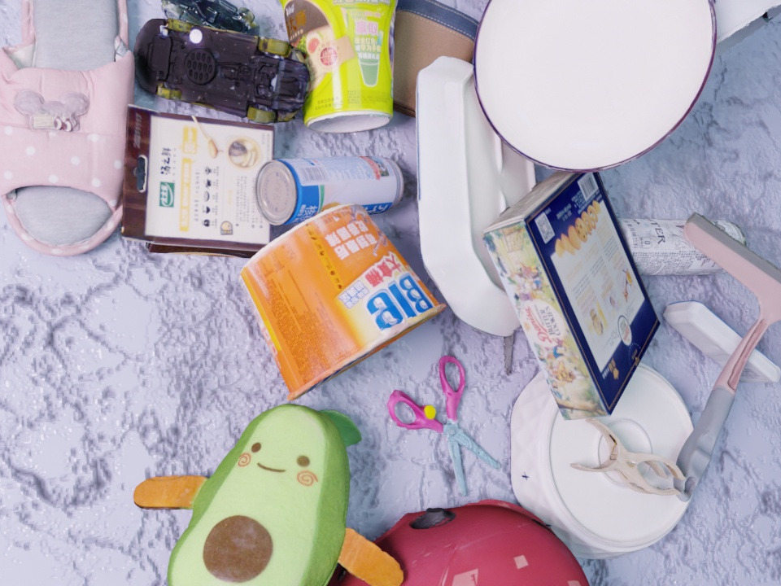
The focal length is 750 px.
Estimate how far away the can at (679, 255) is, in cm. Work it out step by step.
Opposite edges: (627, 241), (745, 241)
True size across the view ≈ 12.1 cm
Size in pixels = 745 - 627 = 118 px
Distance = focal length * true size / size in pixels = 750 * 12.1 / 118 = 76.9 cm
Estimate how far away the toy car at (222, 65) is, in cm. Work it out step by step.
Opposite edges: (133, 51), (309, 86)
True size across the view ≈ 15.3 cm
Size in pixels = sqrt((309 - 133)^2 + (86 - 51)^2) = 179 px
Distance = focal length * true size / size in pixels = 750 * 15.3 / 179 = 64.1 cm
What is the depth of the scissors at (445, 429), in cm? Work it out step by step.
Opposite edges: (388, 400), (467, 496)
True size across the view ≈ 11.6 cm
Size in pixels = sqrt((467 - 388)^2 + (496 - 400)^2) = 124 px
Distance = focal length * true size / size in pixels = 750 * 11.6 / 124 = 70.2 cm
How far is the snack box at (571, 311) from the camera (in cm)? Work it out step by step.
Opposite edges: (528, 193), (618, 402)
True size across the view ≈ 20.2 cm
Size in pixels = sqrt((618 - 528)^2 + (402 - 193)^2) = 228 px
Distance = focal length * true size / size in pixels = 750 * 20.2 / 228 = 66.4 cm
